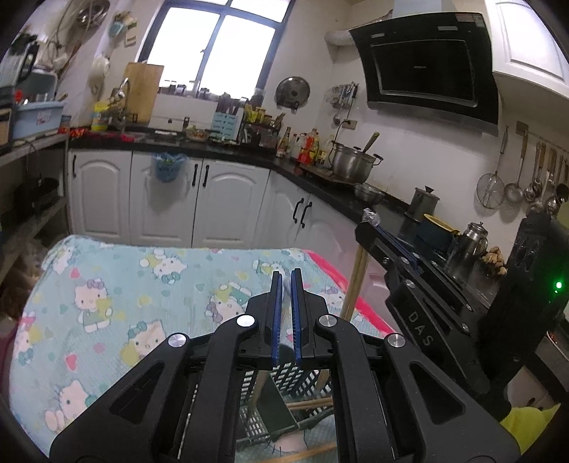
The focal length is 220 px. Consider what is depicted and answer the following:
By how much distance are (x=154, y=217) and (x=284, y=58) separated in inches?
63.97

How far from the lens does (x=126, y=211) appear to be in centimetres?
101.6

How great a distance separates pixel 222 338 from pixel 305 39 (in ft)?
7.28

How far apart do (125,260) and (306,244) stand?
73.4cm

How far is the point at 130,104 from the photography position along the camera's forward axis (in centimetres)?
109.5

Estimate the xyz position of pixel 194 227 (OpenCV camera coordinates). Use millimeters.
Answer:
(-547, 4, 1268)

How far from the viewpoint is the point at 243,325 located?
75 millimetres

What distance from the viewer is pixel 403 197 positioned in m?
1.11

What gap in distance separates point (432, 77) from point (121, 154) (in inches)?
64.86

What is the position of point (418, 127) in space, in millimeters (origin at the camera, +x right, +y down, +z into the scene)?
(776, -577, 1002)

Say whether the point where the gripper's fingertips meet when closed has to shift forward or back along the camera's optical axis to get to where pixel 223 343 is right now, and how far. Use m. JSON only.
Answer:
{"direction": "back", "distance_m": 0.066}

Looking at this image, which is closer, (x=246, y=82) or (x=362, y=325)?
(x=362, y=325)

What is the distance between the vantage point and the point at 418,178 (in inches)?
40.31

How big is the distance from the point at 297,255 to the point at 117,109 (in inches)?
57.59

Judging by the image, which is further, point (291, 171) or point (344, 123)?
point (344, 123)

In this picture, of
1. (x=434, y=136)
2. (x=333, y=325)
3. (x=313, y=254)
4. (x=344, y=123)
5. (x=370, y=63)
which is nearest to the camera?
(x=333, y=325)

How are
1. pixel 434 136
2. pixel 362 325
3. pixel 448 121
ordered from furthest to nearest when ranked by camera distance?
pixel 434 136 → pixel 448 121 → pixel 362 325

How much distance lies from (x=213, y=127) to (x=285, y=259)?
1317mm

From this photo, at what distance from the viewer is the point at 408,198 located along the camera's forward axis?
1.08 meters

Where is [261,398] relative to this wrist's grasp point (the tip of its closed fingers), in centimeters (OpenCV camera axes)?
(-2.5, 16.1, 6.3)

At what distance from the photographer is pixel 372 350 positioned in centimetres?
6.4

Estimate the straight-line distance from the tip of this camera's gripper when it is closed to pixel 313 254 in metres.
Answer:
0.60

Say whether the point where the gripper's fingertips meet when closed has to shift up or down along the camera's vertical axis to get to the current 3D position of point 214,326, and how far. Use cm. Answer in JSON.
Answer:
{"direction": "down", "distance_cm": 14.1}

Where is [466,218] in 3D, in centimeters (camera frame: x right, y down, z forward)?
(86.2, -3.9, 77.4)

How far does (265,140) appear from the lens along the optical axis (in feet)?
5.28

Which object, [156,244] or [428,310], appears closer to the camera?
[428,310]

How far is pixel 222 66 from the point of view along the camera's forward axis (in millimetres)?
1391
